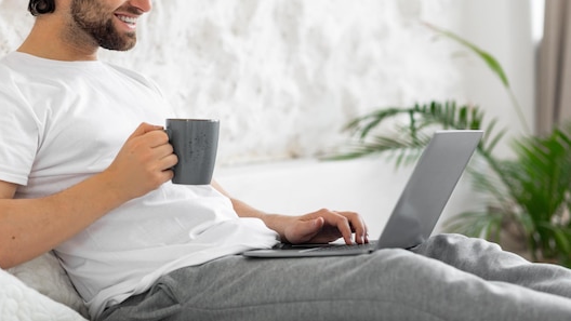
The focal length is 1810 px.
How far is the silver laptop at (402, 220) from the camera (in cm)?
287.8
